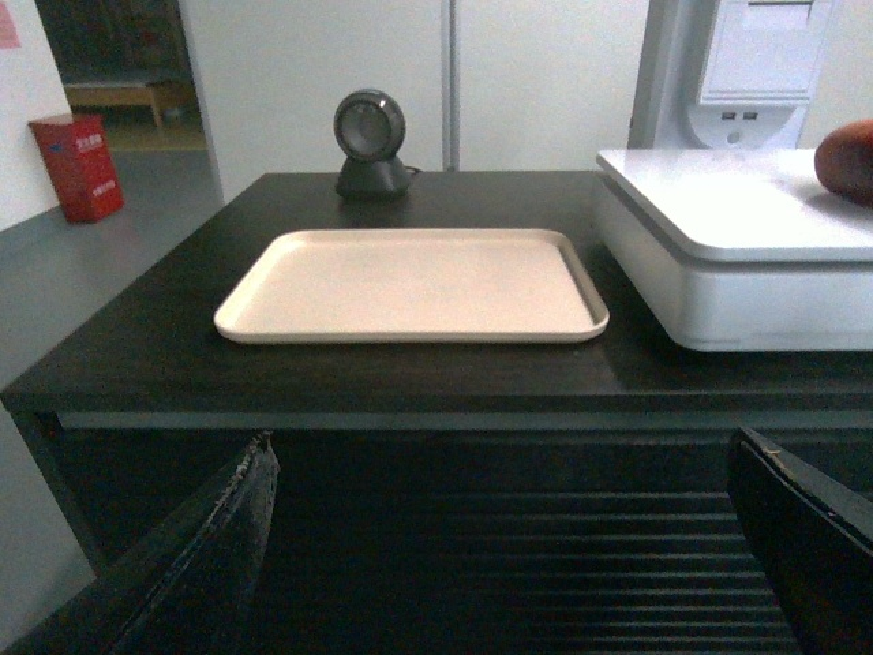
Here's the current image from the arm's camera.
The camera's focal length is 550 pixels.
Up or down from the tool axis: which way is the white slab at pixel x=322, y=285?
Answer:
down
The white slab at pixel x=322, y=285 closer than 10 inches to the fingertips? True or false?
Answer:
false
